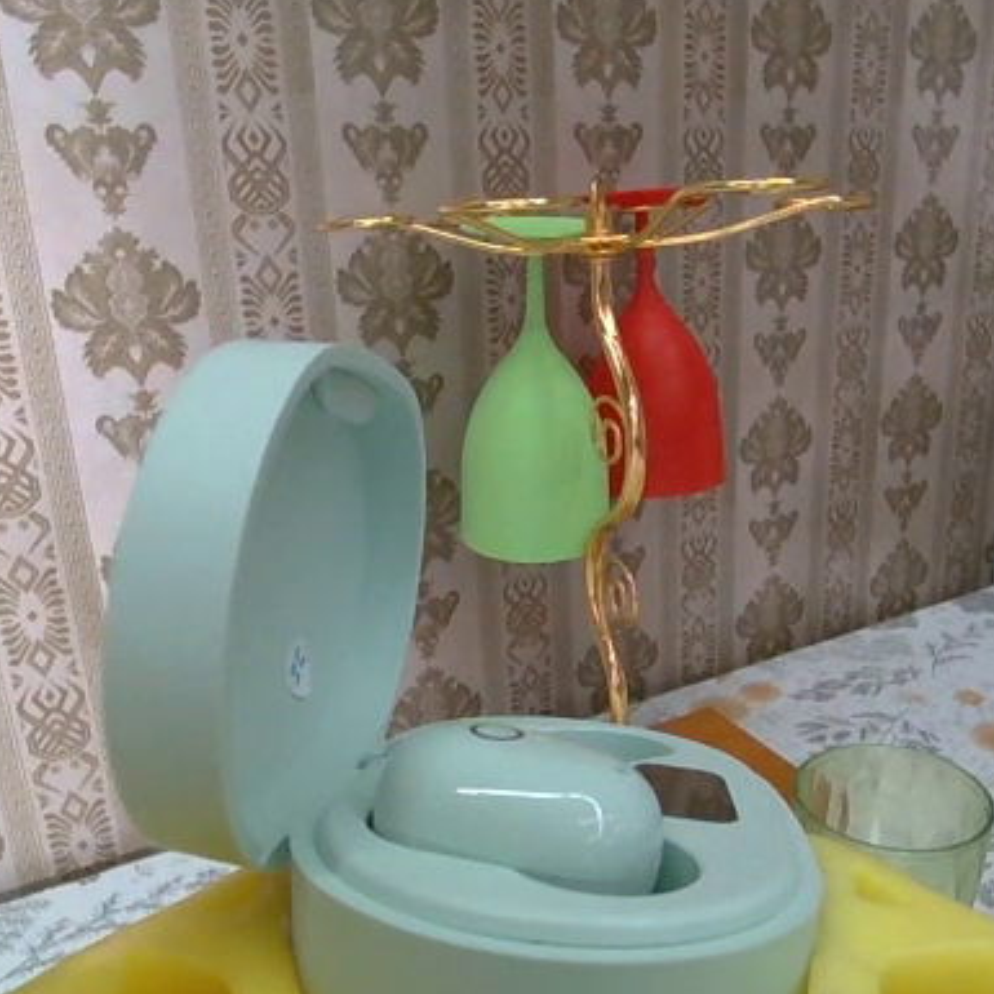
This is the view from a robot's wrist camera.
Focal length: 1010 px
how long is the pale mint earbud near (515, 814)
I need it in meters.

0.020m end to end.

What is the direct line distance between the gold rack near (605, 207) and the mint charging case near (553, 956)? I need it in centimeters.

Looks like 44.2cm.

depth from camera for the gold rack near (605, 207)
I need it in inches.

18.1in or so.

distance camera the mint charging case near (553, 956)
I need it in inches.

It's roughly 2.2in from the lens.

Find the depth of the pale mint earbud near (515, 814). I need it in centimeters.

About 6.7cm from the camera.

